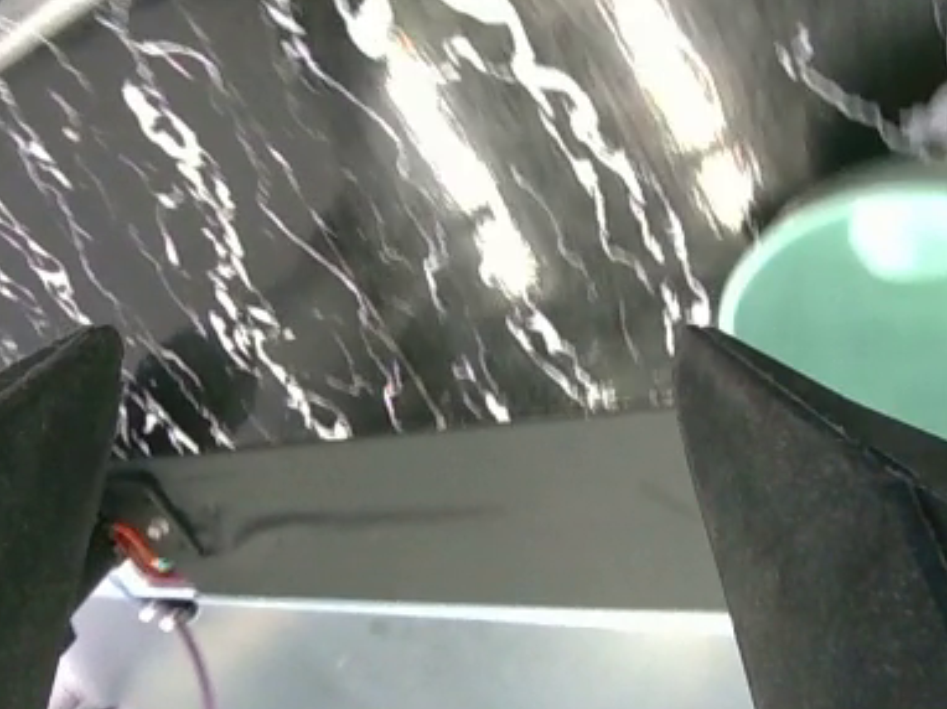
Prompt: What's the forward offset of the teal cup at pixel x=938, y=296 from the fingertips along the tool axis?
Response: It's 89 mm.

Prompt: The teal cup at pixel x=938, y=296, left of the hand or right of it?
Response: The teal cup at pixel x=938, y=296? right.

